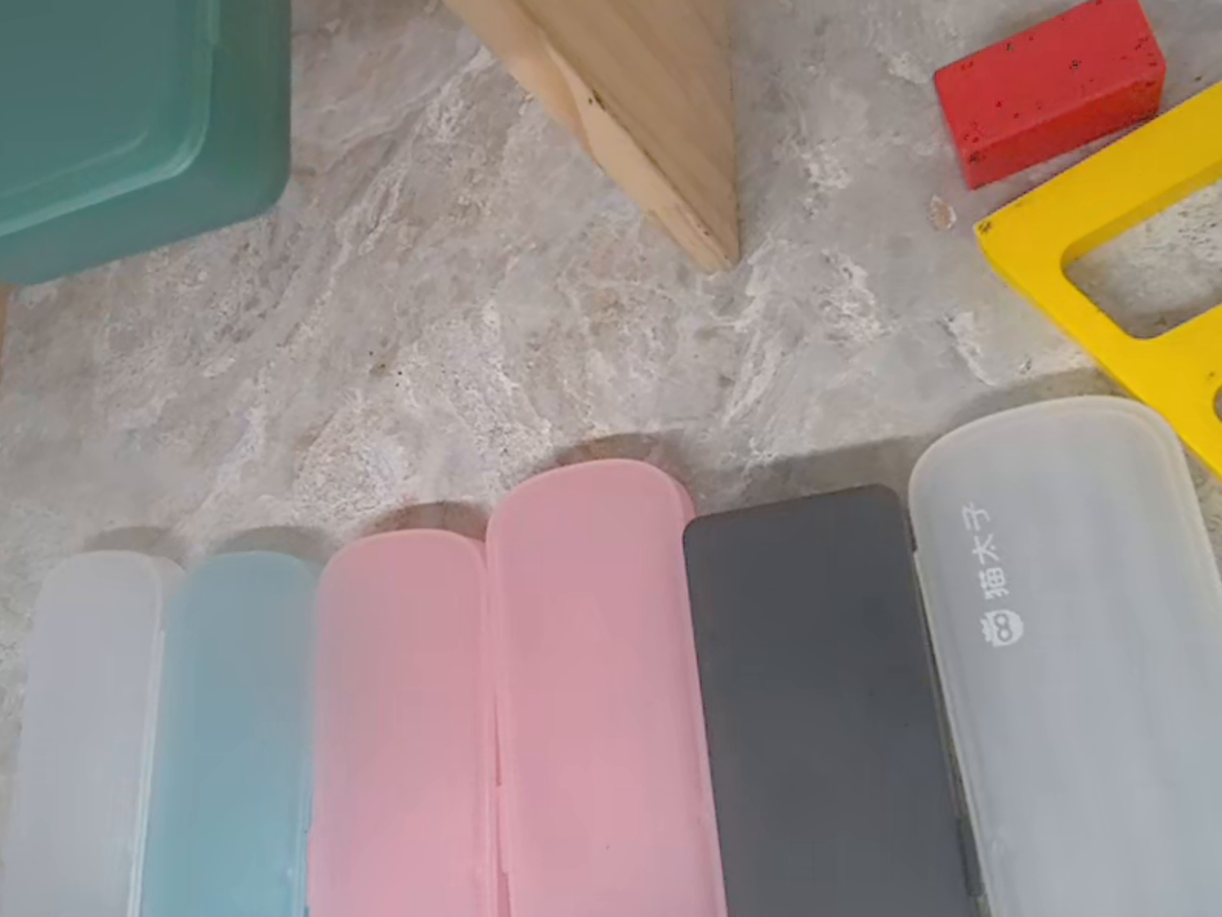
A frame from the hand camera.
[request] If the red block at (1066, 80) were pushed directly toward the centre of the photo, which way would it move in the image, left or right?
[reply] left
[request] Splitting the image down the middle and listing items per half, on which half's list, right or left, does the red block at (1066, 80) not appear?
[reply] left
